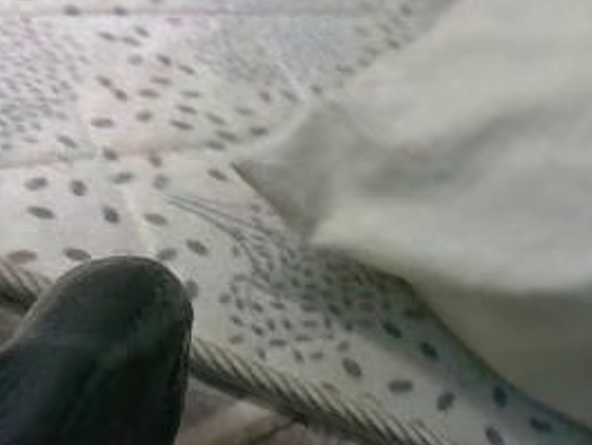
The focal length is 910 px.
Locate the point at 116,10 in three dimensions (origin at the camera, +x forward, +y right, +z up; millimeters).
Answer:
(447, -82, 99)

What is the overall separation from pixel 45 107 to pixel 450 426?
205mm

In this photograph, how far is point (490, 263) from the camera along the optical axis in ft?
0.918

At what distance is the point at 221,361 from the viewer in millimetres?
296

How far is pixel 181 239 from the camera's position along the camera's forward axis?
1.116ft

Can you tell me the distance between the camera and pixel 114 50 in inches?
16.58

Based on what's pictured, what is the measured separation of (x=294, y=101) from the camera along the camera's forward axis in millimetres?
422

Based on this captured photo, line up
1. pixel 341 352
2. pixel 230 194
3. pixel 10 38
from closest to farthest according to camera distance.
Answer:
pixel 341 352
pixel 230 194
pixel 10 38

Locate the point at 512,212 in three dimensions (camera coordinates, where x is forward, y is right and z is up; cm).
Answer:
(28.3, 7.0, 0.3)

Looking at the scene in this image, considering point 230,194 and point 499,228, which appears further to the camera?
point 230,194

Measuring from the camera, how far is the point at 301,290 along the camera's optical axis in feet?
1.090

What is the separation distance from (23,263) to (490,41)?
176 mm

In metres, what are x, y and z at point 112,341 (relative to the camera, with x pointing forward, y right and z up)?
(0.081, -0.015, -0.010)

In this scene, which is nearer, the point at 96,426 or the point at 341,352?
the point at 96,426

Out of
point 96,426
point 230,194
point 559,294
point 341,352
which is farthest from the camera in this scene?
point 230,194

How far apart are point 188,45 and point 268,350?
0.182 metres

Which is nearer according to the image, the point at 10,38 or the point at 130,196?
the point at 130,196

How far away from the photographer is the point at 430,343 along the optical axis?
32.5 cm

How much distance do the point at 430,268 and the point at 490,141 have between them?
1.83 inches

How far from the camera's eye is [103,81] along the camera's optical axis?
40.1cm

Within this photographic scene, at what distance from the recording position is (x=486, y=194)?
0.289m

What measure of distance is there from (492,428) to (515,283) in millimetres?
60

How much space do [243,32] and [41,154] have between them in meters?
0.140
